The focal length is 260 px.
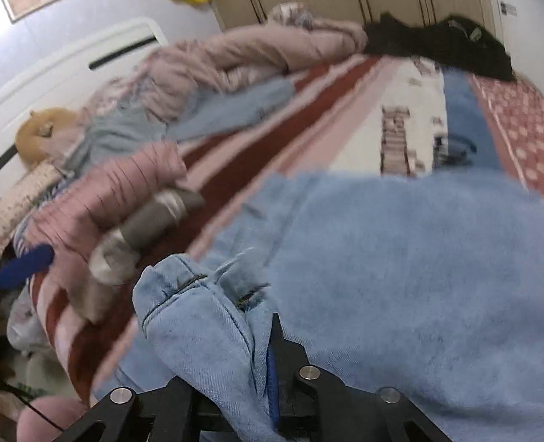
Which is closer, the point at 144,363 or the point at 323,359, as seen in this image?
the point at 323,359

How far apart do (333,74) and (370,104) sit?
0.313m

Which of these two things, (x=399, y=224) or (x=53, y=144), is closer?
(x=399, y=224)

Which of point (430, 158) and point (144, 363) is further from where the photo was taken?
point (430, 158)

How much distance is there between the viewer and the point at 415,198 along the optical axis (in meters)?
0.150

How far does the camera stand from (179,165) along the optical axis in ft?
0.961

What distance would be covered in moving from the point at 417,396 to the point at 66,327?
0.360m

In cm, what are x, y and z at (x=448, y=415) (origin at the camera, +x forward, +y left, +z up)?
(7.0, -7.9, -7.7)

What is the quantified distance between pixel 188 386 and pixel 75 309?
0.765 ft

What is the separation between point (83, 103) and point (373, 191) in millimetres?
1555

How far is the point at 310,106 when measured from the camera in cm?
49.5

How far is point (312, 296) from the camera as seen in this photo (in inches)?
5.05

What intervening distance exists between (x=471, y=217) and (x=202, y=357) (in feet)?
0.532

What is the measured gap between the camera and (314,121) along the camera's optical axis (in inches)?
16.76

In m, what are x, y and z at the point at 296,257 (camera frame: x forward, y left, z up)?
(0.149, -0.014, -0.020)

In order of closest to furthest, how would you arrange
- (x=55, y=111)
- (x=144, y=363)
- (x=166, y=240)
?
(x=144, y=363)
(x=166, y=240)
(x=55, y=111)

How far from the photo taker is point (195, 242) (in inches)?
10.30

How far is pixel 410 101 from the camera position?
0.418 m

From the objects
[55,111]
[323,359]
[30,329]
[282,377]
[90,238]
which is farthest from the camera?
[55,111]

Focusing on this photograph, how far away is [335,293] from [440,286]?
0.184ft

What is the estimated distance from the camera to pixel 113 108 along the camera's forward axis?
72.4 cm

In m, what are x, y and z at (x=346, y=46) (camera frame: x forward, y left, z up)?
(0.822, -0.295, 0.675)

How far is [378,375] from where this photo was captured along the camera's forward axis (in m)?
0.091
